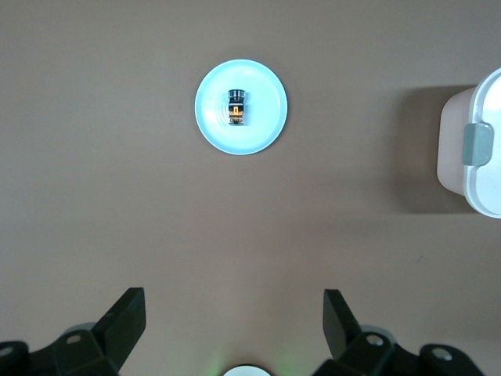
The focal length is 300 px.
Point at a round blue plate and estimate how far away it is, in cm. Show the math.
Pixel: (266, 117)
Endpoints: (241, 59), (241, 154)
Size in pixels = 154 - 59 = 95 px
Real size ≈ 18.5 cm
Distance from the camera = focal length * real size / size in pixels = 300 * 18.5 / 95 = 58.4 cm
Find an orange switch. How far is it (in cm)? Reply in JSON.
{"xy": [236, 107], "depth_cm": 59.1}
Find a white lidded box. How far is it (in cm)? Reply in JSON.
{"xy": [473, 153], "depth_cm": 46.4}
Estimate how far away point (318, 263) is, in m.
0.67
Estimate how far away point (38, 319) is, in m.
0.73
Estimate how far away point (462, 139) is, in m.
0.51
